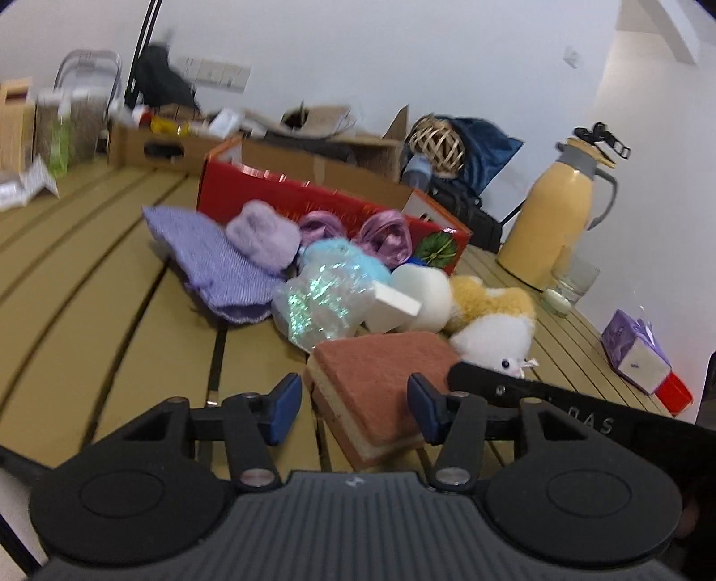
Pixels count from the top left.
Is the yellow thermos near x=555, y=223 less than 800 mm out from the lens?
Yes
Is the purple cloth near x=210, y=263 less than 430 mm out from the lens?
Yes
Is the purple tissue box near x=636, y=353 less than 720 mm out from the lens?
Yes
